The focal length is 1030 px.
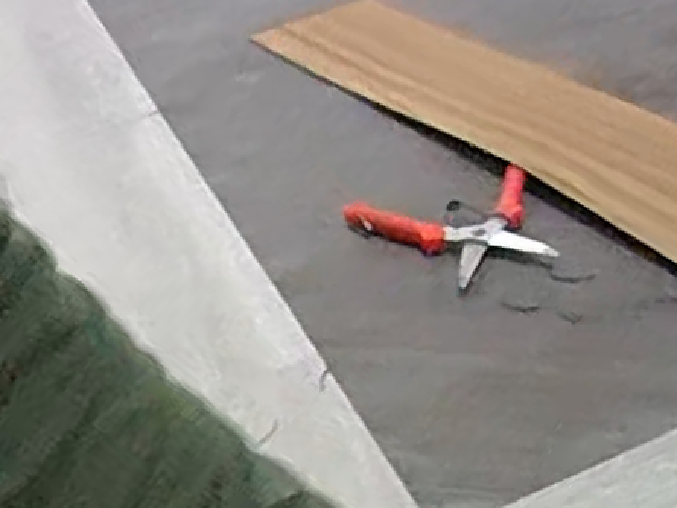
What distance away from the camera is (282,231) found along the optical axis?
0.784 metres

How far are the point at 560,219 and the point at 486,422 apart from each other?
0.194 metres

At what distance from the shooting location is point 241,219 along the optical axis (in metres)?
0.819

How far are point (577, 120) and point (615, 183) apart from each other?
100 millimetres

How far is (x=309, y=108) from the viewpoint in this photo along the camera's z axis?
0.984 meters

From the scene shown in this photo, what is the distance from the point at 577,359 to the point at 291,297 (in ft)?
0.661

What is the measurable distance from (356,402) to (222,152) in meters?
0.393

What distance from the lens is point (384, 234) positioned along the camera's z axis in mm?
744

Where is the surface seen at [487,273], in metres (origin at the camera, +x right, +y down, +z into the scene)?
(0.099, 0.012, 0.686)

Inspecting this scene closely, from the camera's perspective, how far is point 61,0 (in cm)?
129.2

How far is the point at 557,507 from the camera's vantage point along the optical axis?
19.99 inches

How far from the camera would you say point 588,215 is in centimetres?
71.9

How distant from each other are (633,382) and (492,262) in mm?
144

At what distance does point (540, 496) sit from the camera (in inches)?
20.29

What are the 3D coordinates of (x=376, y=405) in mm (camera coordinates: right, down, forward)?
(22, 88, 599)

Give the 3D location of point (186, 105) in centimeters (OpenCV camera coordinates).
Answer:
(-14.1, -13.9, 104.1)

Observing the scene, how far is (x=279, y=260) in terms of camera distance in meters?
0.752

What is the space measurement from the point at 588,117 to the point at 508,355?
0.927 feet
